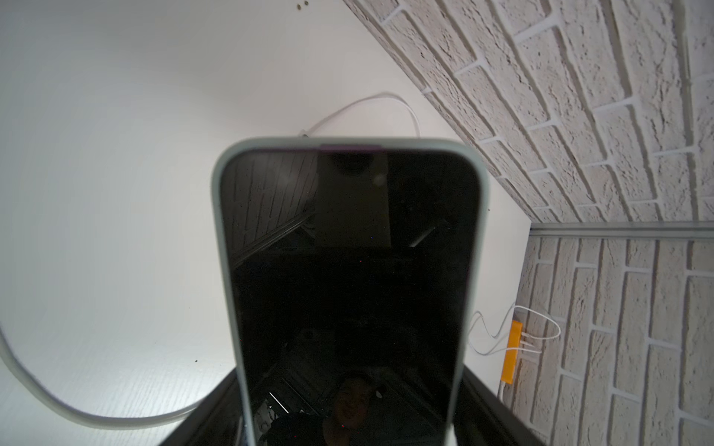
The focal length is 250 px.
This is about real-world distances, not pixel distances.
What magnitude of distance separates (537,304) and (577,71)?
1.911 ft

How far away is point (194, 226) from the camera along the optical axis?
0.272 m

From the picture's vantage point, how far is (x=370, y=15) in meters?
0.380

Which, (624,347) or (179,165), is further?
(624,347)

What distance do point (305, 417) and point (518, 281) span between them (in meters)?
0.781

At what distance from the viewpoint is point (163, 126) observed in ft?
0.837

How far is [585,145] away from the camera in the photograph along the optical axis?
1.469ft

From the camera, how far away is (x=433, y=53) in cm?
39.9

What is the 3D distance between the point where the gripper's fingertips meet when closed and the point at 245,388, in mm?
39

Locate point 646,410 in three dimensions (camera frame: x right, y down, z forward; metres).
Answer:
(0.594, 0.343, 0.501)

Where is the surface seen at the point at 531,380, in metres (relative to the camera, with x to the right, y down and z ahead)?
(0.477, 0.376, 0.661)

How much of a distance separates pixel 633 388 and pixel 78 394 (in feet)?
2.980

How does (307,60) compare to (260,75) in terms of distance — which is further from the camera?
(307,60)

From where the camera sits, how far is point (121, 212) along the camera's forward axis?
0.239m

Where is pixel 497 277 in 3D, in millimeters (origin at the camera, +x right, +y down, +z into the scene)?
(370, 118, 637)

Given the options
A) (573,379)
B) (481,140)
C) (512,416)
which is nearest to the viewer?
(512,416)

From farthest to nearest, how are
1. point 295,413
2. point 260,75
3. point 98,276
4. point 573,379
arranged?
point 573,379 → point 260,75 → point 98,276 → point 295,413

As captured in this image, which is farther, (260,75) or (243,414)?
(260,75)

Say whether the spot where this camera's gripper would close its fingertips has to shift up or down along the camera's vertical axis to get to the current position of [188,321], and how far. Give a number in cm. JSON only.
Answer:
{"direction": "down", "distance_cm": 4.4}

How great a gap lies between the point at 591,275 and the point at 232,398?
33.76 inches

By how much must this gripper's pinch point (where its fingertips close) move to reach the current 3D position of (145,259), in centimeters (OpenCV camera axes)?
(-20.7, -2.2, 15.4)

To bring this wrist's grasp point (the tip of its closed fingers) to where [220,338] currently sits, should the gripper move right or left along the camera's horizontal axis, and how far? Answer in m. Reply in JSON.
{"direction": "left", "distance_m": 0.152}

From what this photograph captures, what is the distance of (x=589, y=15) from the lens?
0.292m

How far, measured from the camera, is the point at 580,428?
0.564 meters

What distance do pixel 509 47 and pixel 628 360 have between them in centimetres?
66.1

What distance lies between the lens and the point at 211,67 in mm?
278

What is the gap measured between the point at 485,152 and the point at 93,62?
623 millimetres
